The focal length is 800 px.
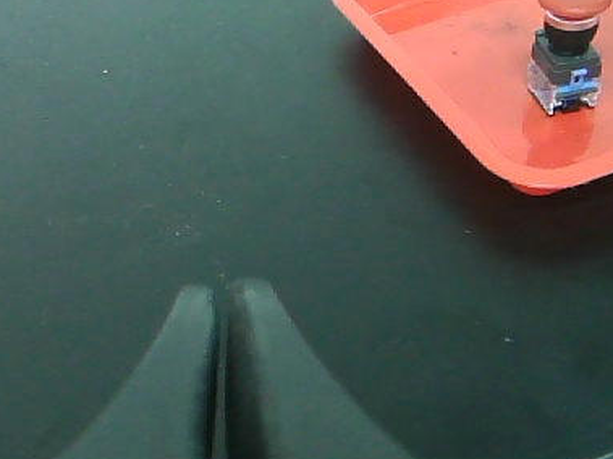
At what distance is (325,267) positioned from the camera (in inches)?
17.13

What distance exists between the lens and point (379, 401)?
0.380m

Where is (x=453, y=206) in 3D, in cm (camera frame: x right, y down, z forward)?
(8.2, -1.4, 46.0)

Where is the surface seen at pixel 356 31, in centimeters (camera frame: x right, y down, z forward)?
(3.8, -14.8, 59.4)

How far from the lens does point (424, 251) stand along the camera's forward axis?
438 millimetres

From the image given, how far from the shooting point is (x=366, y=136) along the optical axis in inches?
19.94

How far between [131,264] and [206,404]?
0.372 metres

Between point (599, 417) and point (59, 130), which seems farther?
point (59, 130)

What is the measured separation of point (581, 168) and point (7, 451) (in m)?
0.314

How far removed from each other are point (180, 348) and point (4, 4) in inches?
26.28

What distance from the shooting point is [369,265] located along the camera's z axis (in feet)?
1.424

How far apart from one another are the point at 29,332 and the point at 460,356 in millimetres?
217

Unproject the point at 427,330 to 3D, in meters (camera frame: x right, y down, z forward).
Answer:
(0.058, 0.048, 0.404)

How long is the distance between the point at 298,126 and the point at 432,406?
8.32 inches

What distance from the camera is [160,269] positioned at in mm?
443

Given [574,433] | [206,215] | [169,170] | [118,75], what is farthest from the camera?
[118,75]

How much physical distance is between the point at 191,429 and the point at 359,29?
488mm

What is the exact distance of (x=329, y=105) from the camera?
53.3cm

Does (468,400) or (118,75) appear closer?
(468,400)

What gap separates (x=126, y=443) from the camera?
7.6 cm

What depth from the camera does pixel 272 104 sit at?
539mm

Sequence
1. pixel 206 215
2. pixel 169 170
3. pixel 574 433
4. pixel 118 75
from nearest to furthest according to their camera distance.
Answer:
pixel 574 433 < pixel 206 215 < pixel 169 170 < pixel 118 75
